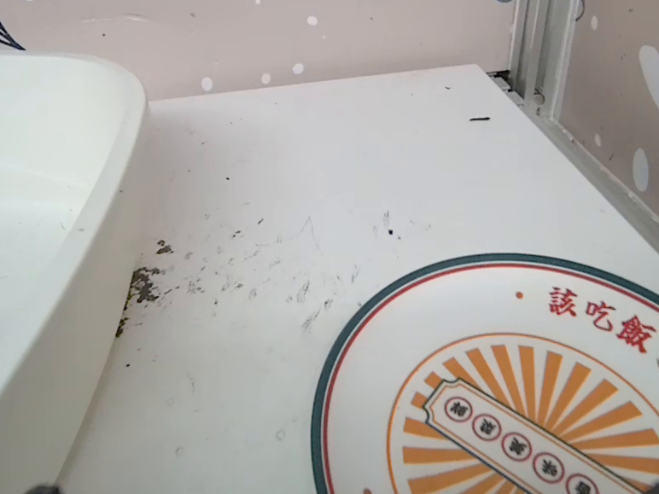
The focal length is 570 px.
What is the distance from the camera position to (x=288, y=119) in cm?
43.5

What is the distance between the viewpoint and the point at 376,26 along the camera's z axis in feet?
1.58

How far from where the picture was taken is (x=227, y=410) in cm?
24.7

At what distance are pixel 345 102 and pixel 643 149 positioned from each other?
22.3cm

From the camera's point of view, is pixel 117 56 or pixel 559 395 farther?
pixel 117 56

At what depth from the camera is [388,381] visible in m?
0.25

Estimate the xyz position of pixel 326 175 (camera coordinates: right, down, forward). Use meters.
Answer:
(-0.001, -0.045, 0.377)

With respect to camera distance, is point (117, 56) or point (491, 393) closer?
point (491, 393)

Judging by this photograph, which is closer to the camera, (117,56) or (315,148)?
(315,148)

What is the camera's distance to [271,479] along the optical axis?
22.5 cm

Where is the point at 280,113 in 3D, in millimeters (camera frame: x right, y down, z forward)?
(-37, -99, 442)

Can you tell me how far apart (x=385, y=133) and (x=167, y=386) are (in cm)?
23.3

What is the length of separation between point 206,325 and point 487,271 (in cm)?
13.9

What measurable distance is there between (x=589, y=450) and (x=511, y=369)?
4.2cm

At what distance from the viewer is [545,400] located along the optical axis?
0.24 metres

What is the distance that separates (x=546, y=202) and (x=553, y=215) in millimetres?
12

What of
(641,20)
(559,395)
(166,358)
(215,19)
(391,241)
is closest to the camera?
(559,395)

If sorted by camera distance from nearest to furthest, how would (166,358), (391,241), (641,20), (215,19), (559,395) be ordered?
1. (559,395)
2. (166,358)
3. (391,241)
4. (641,20)
5. (215,19)

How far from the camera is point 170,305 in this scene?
292mm

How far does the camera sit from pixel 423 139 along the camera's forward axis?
0.41 meters

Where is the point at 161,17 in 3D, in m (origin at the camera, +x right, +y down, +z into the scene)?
(-0.133, -0.173, 0.450)

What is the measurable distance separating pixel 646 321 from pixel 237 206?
22.7 centimetres

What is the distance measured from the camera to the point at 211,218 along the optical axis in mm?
344
